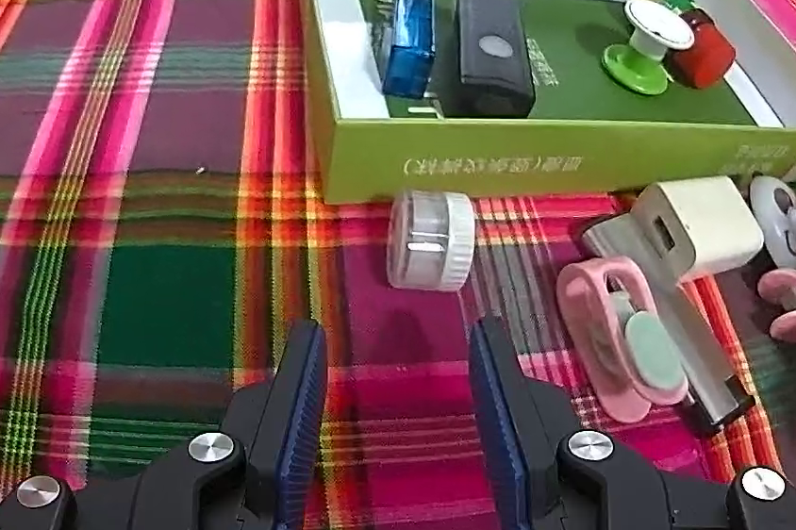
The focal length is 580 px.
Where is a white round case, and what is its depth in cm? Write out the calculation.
Location: (432, 240)
Edges: (427, 290), (435, 192)
Size in pixels = √((435 - 427)² + (290 - 192)²) = 98 px
Real size ≈ 2.5 cm
Distance from the camera = focal length · real size / size in pixels = 580 · 2.5 / 98 = 14.8 cm
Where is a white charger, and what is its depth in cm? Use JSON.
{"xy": [701, 229], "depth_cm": 16.6}
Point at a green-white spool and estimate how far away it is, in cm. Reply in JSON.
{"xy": [649, 45], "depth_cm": 22.4}
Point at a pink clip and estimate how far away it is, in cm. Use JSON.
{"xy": [613, 340], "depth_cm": 13.8}
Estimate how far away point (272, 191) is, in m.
0.17
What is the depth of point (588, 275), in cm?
14.8
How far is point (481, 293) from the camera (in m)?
0.16
